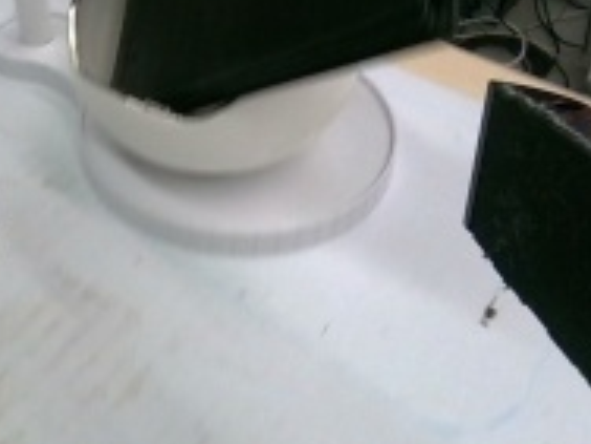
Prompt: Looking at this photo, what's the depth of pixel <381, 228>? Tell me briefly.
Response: Roughly 338 mm from the viewpoint.

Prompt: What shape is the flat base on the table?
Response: Round, like a disc

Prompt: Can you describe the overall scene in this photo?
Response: A pale tabletop with faint smudges and marks holds a white, rounded container resting on a flat base. Dark, flat-edged shapes jut into view from the top and the right side. A tangle of cables is visible in the upper right corner.

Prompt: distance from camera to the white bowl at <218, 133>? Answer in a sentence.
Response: The depth is 275 mm.

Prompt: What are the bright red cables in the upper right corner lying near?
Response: The cables are dark, not bright red.

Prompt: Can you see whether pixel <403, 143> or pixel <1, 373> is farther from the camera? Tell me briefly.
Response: pixel <403, 143>

